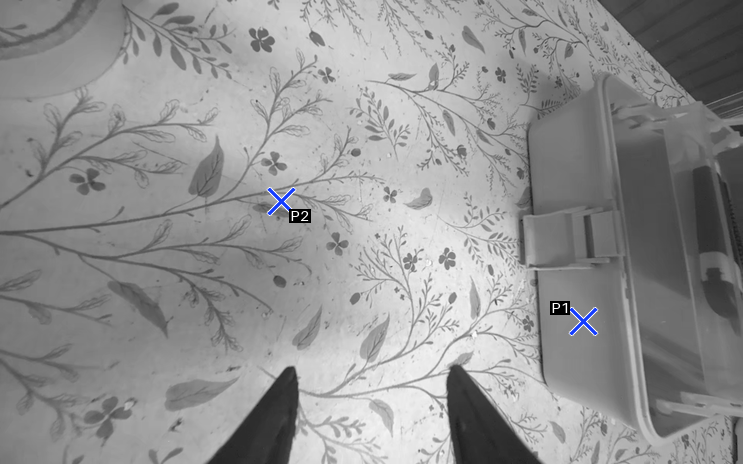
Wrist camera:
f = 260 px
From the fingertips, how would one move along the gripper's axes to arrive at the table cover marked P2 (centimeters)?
5.5 centimeters left, then 3.1 centimeters up, then 9.4 centimeters forward
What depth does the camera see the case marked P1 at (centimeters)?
20.8 centimeters
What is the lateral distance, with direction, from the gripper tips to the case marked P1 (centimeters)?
17.1 centimeters right
